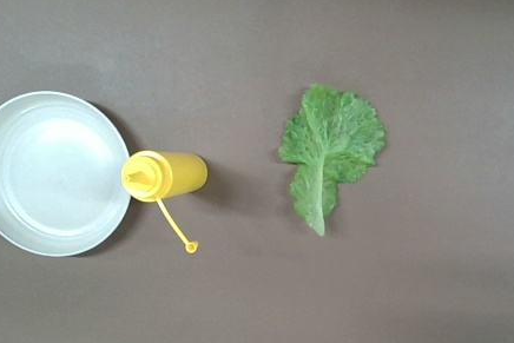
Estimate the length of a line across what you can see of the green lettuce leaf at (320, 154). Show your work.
True size: about 13.9 cm
Opposite edges: (292, 194), (361, 99)
Size in the image = sqrt((361 - 292)^2 + (194 - 99)^2) = 117 px
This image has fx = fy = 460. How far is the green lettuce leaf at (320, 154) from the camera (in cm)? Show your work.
Depth = focal length * true size / size in the image = 460 * 13.9 / 117 = 54.6 cm
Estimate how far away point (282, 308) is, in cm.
57.7
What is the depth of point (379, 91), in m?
0.545
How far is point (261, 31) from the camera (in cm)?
54.1
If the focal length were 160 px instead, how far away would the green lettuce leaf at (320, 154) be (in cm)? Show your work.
Depth = focal length * true size / size in the image = 160 * 13.9 / 117 = 19.0 cm
